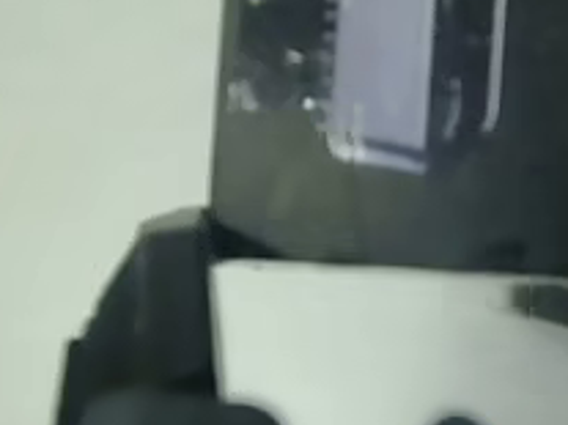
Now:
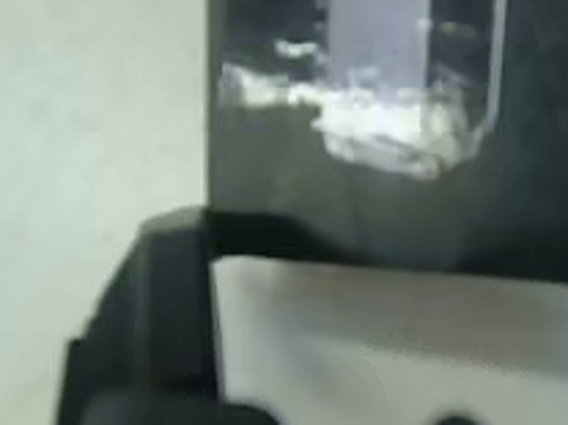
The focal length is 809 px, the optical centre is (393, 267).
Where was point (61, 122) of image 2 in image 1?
[275, 340]
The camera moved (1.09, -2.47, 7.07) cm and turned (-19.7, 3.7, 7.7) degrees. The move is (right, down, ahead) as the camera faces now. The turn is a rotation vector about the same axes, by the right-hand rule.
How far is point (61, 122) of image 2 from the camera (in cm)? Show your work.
Match in image 1: (275, 340)
Lens distortion: small
Without the rotation = (275, 340) rotated by (19.7, -3.7, -7.7) degrees = (209, 77)
Parallax in x = 209 - 61 = 148 px
Pixels from centre = 209 - 393 = -184 px
Depth = (focal length * move right - pixels from centre * move ahead) / parallax = (809 * 1.09 - (-184) * 7.07) / 148 = (881.81 - (-1300.88)) / 148 = 2182.69 / 148 = 14.7 cm
